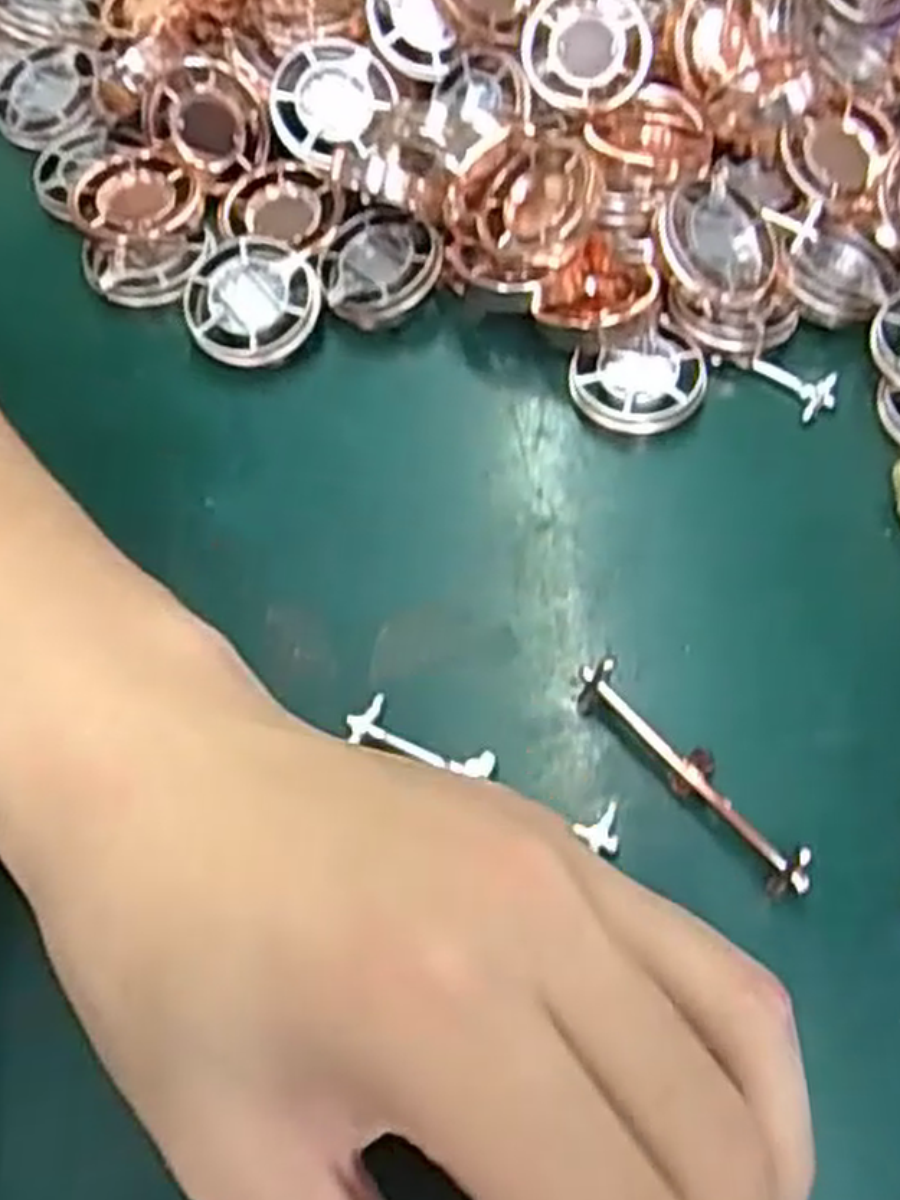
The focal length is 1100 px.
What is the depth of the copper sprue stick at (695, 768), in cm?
26.3
